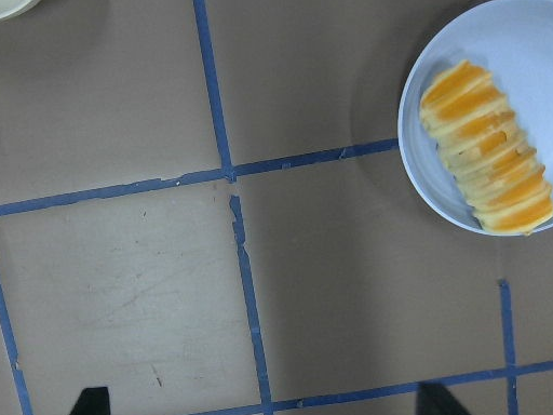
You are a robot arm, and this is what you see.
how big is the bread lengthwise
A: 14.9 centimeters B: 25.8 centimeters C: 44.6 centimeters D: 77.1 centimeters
A
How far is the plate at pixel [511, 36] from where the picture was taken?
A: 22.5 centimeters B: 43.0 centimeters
B
